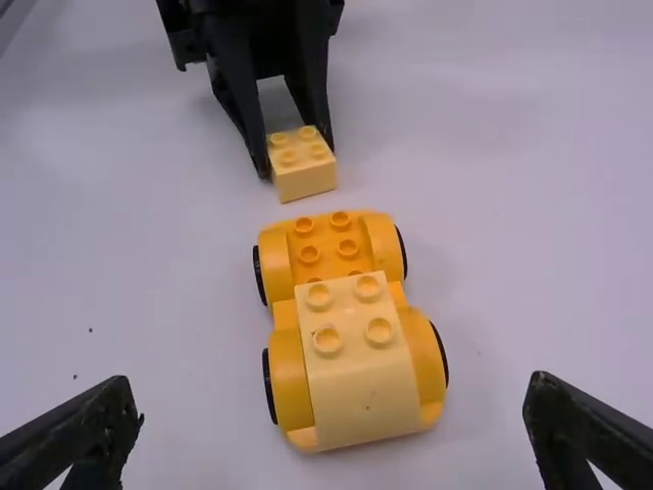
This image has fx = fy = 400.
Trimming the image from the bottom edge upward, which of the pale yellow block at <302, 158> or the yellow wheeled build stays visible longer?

The pale yellow block

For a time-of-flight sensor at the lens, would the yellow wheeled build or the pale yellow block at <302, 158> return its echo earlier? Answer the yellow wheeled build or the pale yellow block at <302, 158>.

The yellow wheeled build

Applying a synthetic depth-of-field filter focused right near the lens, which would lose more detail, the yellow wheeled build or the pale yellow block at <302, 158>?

The pale yellow block

